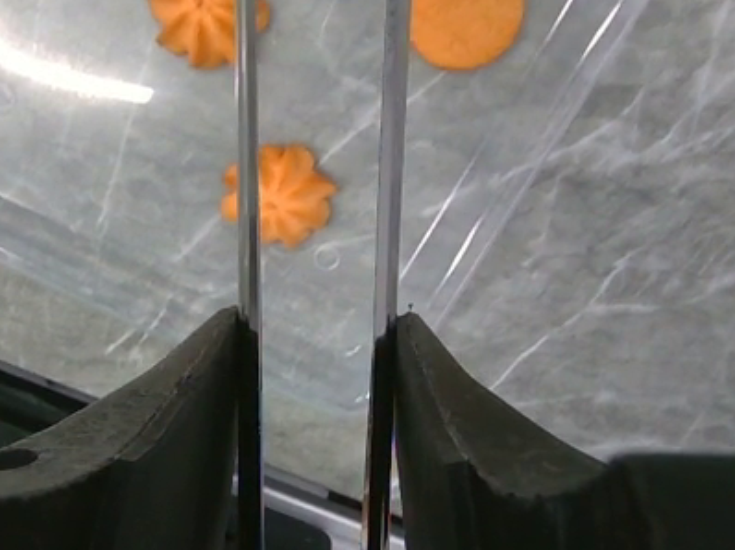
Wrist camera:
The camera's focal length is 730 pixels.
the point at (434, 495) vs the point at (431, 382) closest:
The point at (434, 495)
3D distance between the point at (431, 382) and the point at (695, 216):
23.6 cm
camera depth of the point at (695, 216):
29.9 cm
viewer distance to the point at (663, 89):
27.8 cm
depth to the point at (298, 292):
30.6 cm
